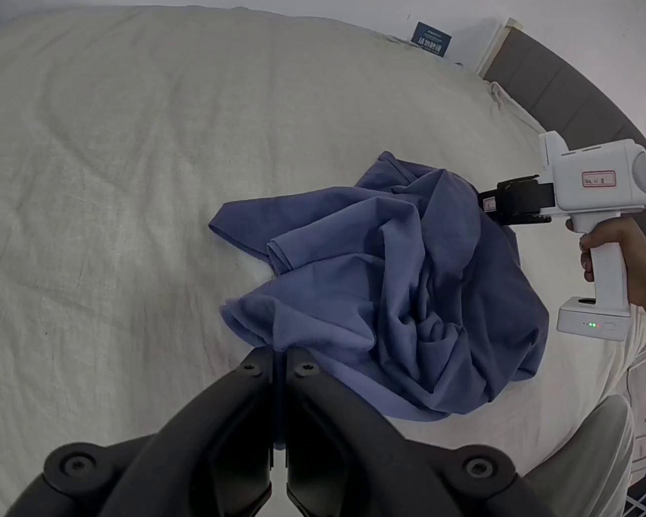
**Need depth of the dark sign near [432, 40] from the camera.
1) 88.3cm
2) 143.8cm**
1)

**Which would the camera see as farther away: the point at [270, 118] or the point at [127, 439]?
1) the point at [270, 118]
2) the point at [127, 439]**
1)

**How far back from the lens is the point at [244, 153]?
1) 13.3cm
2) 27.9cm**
2)

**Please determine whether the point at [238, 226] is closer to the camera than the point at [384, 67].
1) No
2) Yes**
2)

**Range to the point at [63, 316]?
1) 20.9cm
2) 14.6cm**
2)

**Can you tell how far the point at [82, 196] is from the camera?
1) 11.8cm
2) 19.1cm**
2)

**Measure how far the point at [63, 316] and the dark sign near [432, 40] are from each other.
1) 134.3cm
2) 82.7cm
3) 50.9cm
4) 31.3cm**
1)

